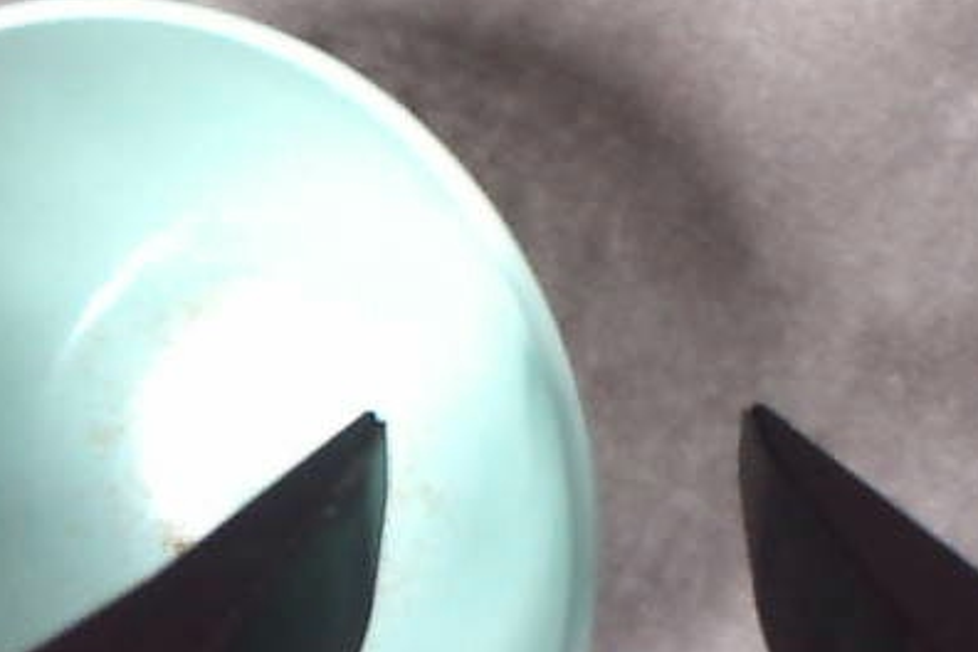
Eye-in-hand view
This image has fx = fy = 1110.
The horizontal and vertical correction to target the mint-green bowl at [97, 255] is 7 cm to the left and 0 cm up.
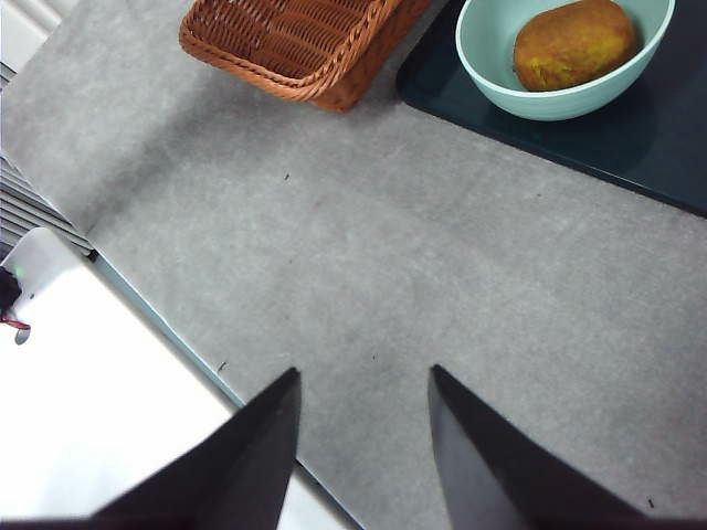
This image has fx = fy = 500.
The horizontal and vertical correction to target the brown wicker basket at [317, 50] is 4 cm to the left and 9 cm up.
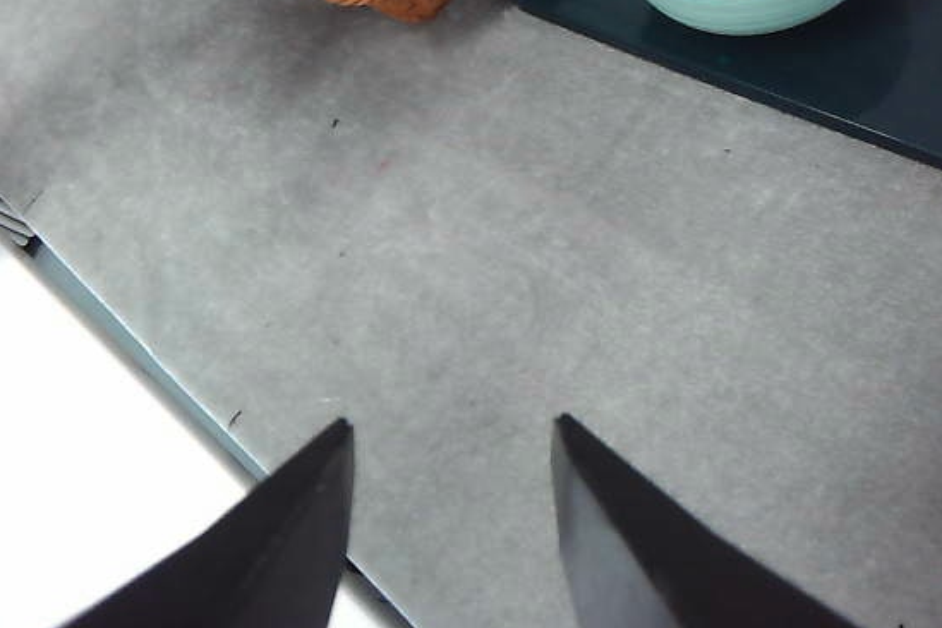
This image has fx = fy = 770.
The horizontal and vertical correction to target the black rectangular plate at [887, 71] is 17 cm to the right and 3 cm up.
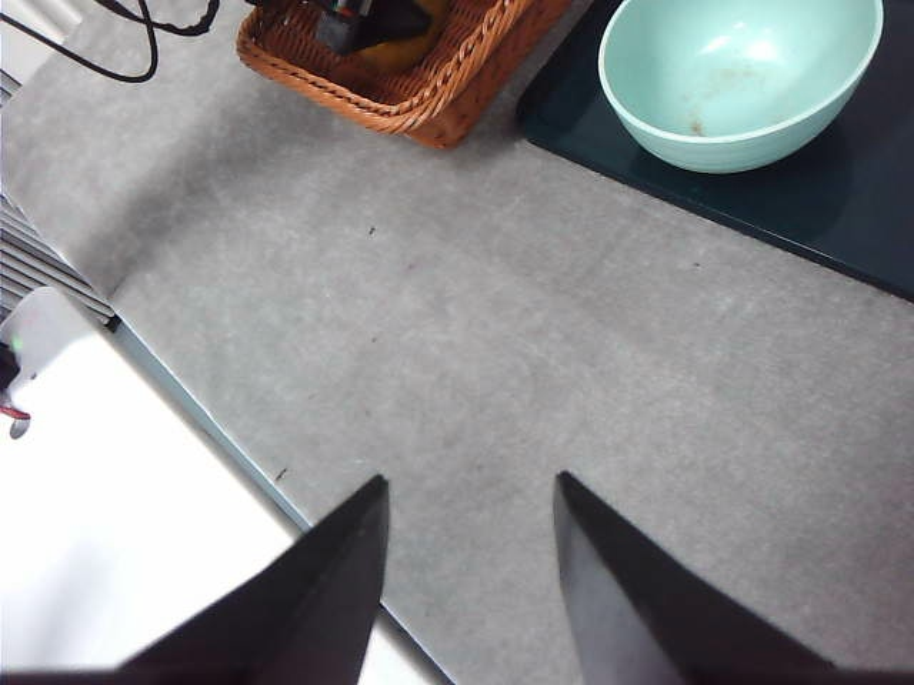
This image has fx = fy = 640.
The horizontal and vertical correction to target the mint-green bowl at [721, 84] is 14 cm to the right and 7 cm up.
